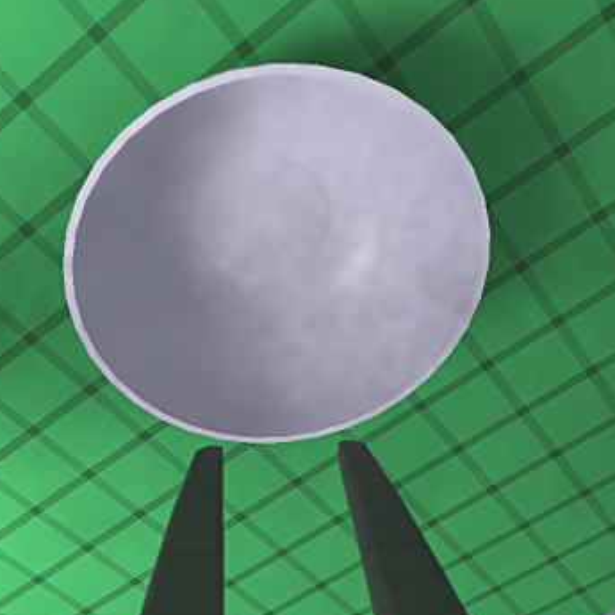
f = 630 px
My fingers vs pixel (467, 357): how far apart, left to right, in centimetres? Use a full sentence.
The horizontal offset in the image from the tool tip to pixel (467, 357) is 11.1 cm to the right.
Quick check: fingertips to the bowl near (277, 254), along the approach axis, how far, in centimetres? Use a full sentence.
The gripper's remaining advance to be level with the bowl is 13.7 cm.
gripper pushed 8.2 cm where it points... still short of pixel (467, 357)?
yes
